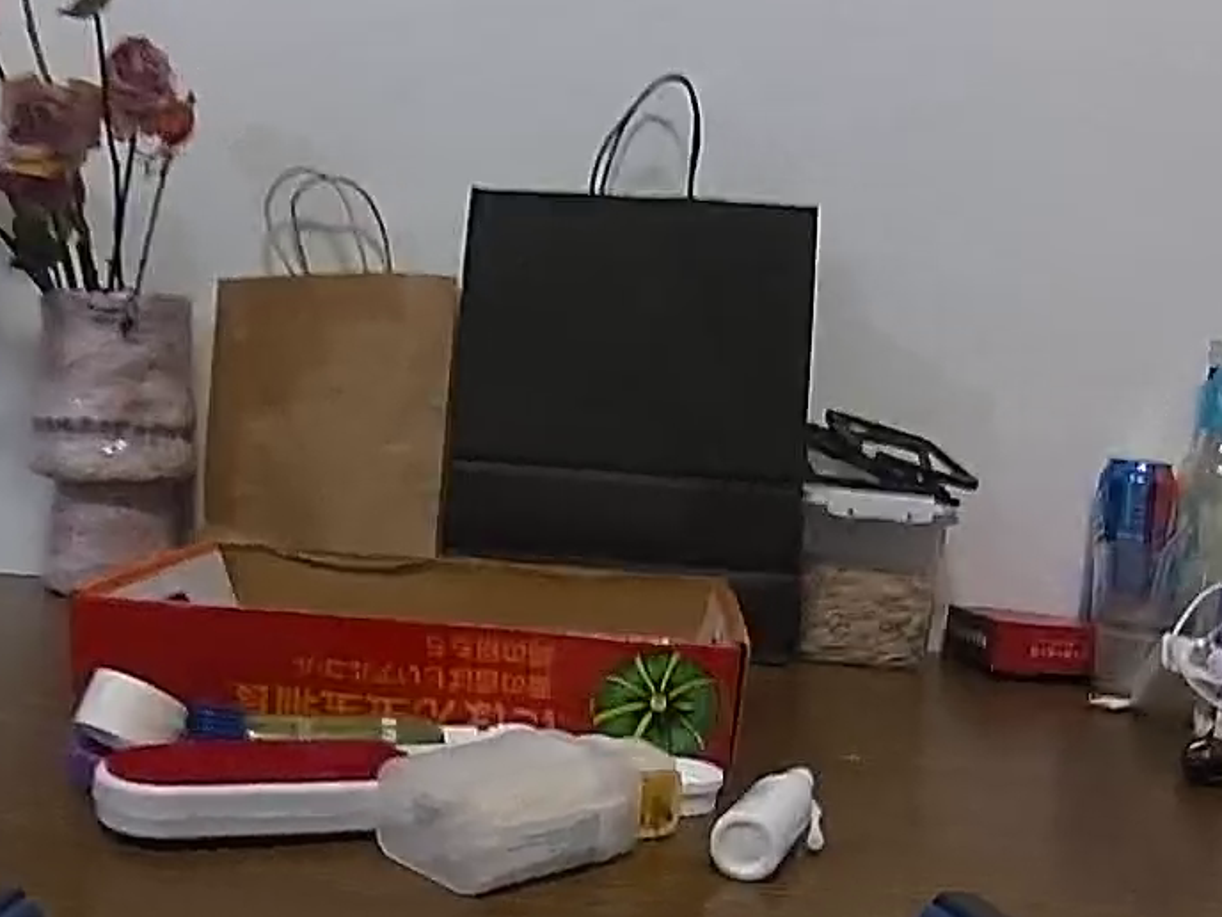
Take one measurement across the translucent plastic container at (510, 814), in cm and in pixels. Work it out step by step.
Physical size: about 12.9 cm
Opposite edges: (376, 841), (676, 764)
Apparent size = sqrt((676 - 376)^2 + (841 - 764)^2) = 310 px
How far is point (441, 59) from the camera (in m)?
1.03
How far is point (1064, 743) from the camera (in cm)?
73.3
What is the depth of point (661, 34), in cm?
99.6
